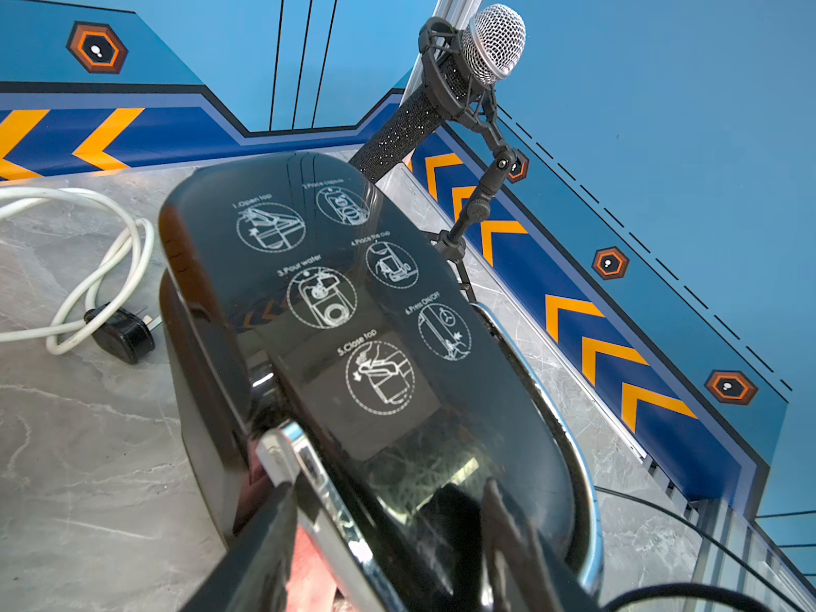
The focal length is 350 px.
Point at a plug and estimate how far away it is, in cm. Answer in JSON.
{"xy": [124, 337], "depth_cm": 27.1}
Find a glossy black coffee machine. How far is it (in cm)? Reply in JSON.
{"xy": [358, 390], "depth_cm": 10.3}
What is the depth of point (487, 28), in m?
0.277
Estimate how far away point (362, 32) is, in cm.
49.2
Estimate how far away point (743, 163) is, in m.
0.369
